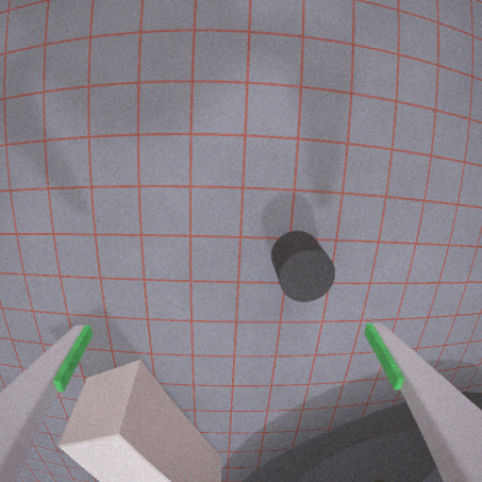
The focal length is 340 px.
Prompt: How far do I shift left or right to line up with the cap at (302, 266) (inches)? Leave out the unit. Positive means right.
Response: +1.1

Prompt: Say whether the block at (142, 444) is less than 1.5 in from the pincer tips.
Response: No

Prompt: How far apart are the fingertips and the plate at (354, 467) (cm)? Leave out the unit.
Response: 19.3

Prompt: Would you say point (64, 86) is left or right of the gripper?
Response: left

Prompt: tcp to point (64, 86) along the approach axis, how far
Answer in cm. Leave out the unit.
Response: 4.6

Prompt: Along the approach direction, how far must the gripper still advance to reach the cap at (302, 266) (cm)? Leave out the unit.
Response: 2.3

